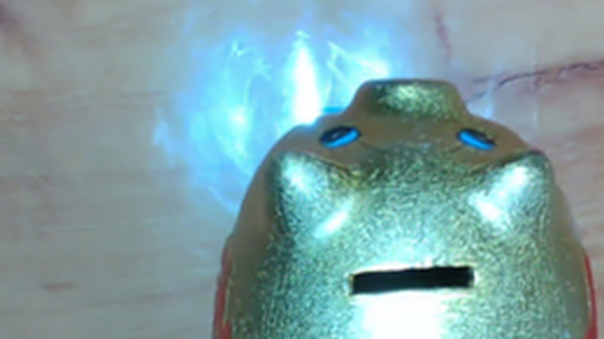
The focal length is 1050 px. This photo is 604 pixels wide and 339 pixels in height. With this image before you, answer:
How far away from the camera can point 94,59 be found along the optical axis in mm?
439

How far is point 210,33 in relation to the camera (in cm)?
43.8

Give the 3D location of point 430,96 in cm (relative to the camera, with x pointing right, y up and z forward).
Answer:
(4.4, 2.5, 36.0)

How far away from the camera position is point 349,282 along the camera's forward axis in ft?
1.020

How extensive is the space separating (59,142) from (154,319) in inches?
3.27

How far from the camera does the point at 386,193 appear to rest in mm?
320

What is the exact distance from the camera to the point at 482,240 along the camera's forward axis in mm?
313

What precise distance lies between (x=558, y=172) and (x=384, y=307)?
0.494 ft

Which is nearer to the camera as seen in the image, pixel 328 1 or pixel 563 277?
pixel 563 277

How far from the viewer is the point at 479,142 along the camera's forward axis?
34.8 centimetres

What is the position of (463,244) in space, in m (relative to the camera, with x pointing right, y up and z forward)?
(0.048, -0.023, 0.312)

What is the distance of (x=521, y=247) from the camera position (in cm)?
31.7

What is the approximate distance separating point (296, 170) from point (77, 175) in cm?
14.6

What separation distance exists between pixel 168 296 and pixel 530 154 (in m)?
0.174

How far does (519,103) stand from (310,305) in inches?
6.38

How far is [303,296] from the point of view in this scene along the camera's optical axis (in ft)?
1.030

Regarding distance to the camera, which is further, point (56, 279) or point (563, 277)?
point (56, 279)

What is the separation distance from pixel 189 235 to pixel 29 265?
0.221ft

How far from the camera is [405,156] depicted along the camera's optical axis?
0.329 metres

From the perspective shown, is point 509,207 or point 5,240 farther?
point 5,240

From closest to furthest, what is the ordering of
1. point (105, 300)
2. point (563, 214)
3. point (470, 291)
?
1. point (470, 291)
2. point (563, 214)
3. point (105, 300)

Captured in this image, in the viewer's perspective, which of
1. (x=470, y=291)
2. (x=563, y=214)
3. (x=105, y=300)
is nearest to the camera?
(x=470, y=291)

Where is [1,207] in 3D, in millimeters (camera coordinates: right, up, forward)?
(-124, -16, 433)
